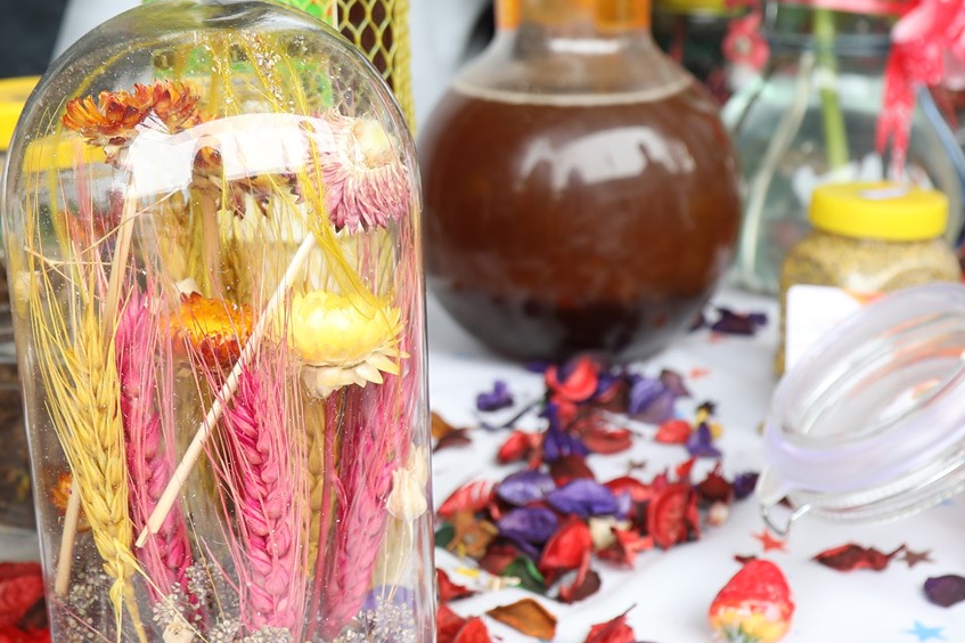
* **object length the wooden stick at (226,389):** 7.9 centimeters
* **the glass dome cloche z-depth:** 39.2 centimeters
